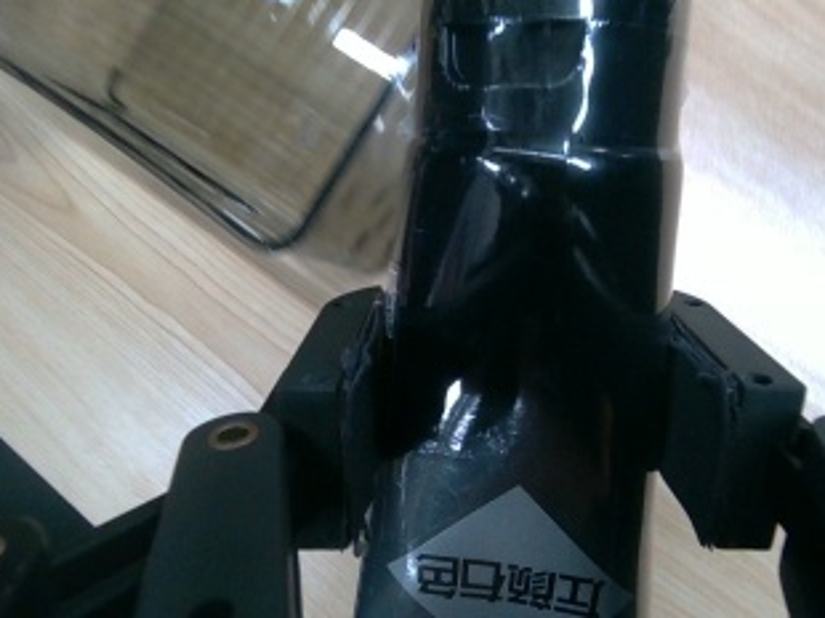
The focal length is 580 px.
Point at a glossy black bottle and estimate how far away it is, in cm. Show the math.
Position in the image: (520, 416)
Edges: (397, 287), (662, 313)
Apparent size = √((662 − 397)² + (313 − 287)²) = 266 px
Actual size ≈ 3.7 cm
Depth = focal length × actual size / apparent size = 580 × 3.7 / 266 = 8.1 cm
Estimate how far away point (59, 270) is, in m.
0.246
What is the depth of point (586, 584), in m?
0.077
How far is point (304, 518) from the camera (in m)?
0.074
